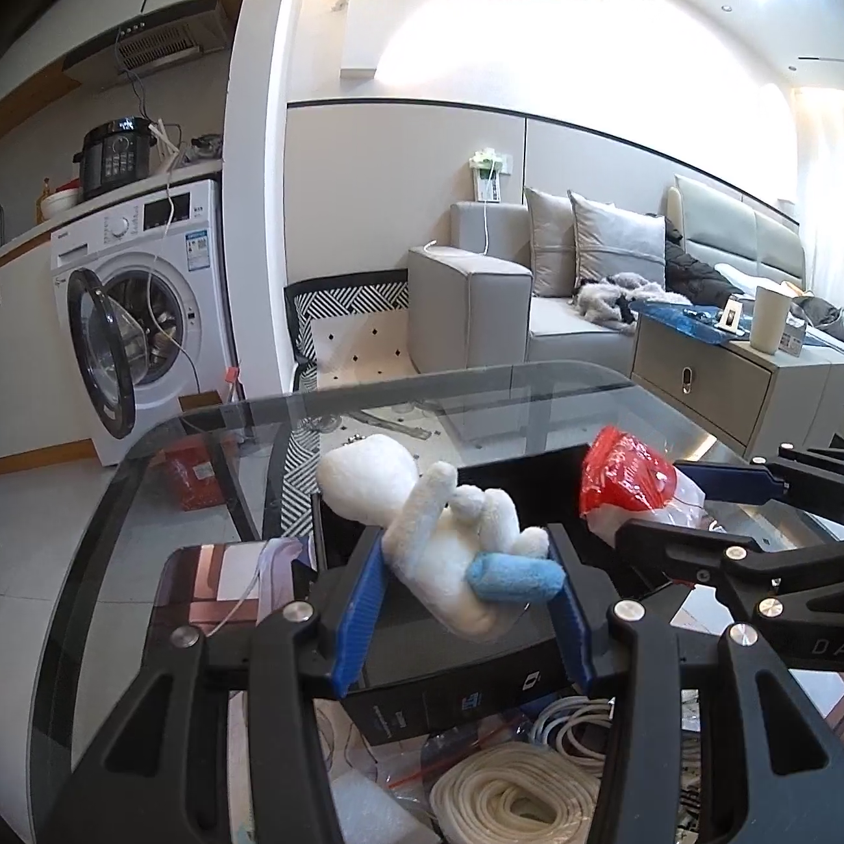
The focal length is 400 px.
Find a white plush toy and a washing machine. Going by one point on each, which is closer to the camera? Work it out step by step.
White plush toy: at (440, 522), depth ≈ 11.5 cm
Washing machine: at (141, 282), depth ≈ 78.6 cm
Comparison: 11.5 < 78.6
Answer: white plush toy
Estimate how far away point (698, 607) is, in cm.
21.8
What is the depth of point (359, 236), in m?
1.467
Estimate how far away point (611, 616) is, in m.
0.075
